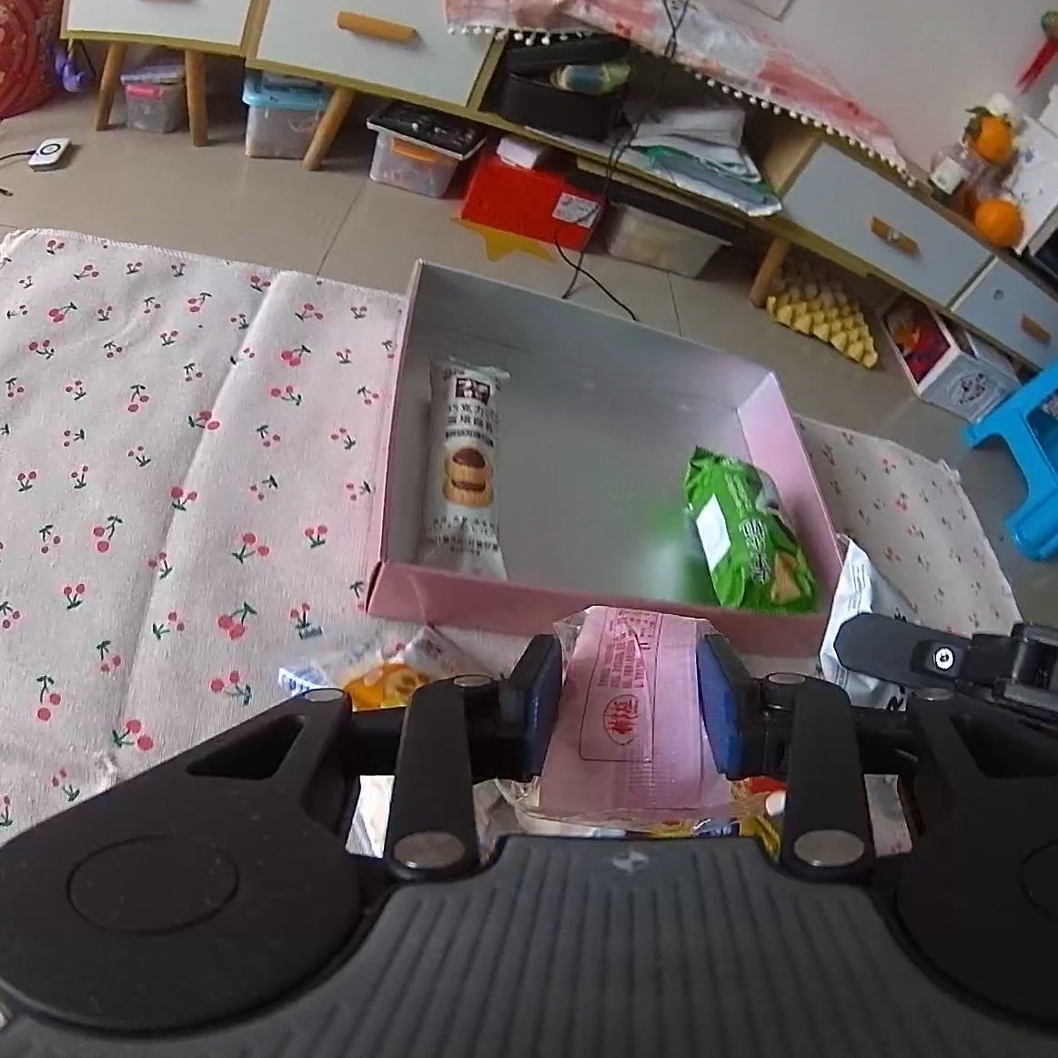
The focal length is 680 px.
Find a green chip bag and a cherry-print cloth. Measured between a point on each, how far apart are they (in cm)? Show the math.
Green chip bag: at (751, 550), depth ≈ 32.7 cm
Cherry-print cloth: at (145, 444), depth ≈ 26.0 cm
Difference in the image plane ≈ 29.2 cm
Depth difference = 32.7 − 26.0 = 6.7 cm
Straight-line distance = √(difference in the image plane² + depth difference²) = √(29.2² + 6.7²) = 30.0 cm
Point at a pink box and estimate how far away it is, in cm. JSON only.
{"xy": [605, 407], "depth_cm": 42.1}
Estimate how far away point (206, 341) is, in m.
0.310
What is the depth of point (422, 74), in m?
0.848
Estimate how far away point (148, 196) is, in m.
0.779
